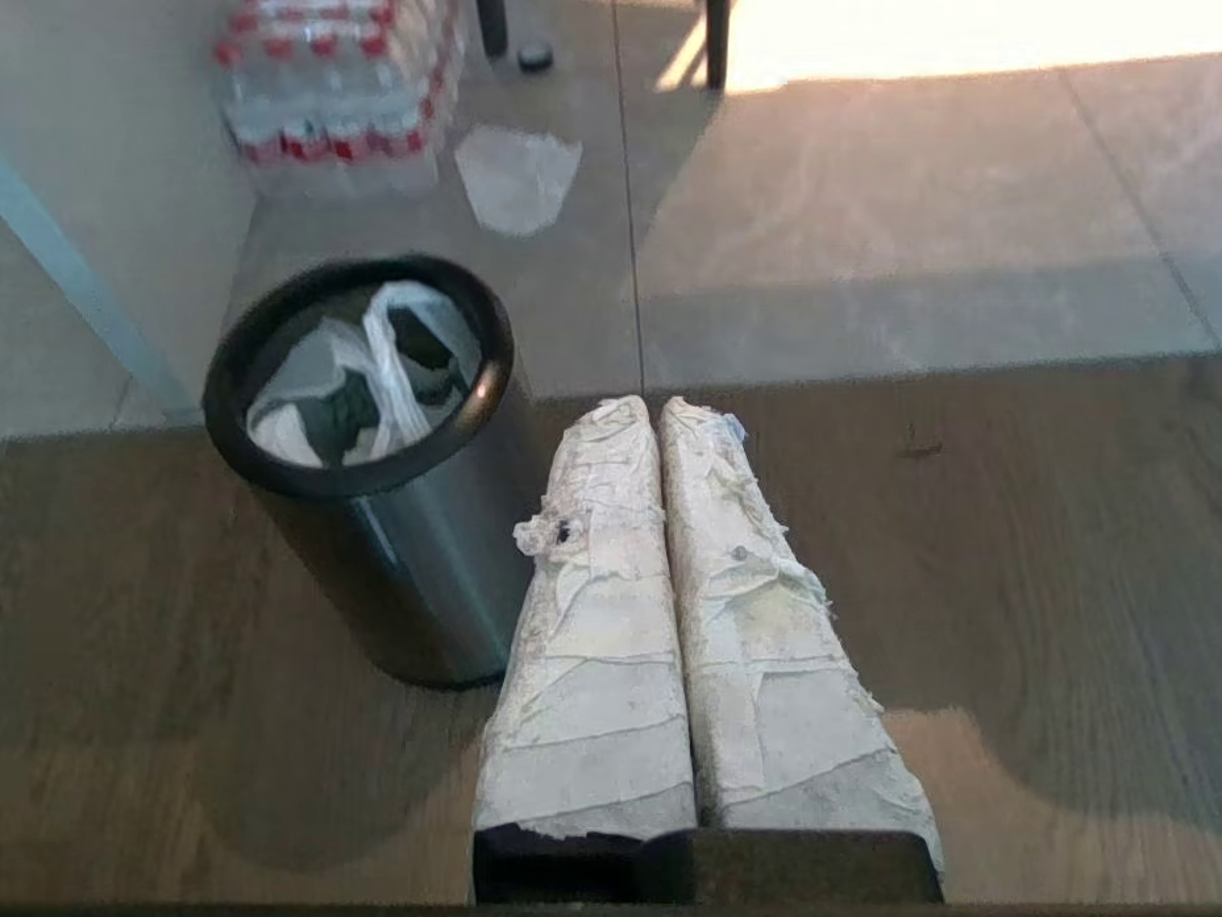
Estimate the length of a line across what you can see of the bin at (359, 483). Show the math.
Actual size: about 18.1 cm
Edges: (264, 506), (532, 444)
Size in the image = sqrt((532 - 264)^2 + (506 - 444)^2) = 275 px
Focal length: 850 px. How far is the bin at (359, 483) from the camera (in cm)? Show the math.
Depth = focal length * actual size / size in the image = 850 * 18.1 / 275 = 55.9 cm
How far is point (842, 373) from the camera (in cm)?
93.9
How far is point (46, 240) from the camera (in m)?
0.770
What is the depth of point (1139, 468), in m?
0.844
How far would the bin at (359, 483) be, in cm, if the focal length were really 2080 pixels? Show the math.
Depth = focal length * actual size / size in the image = 2080 * 18.1 / 275 = 136.9 cm
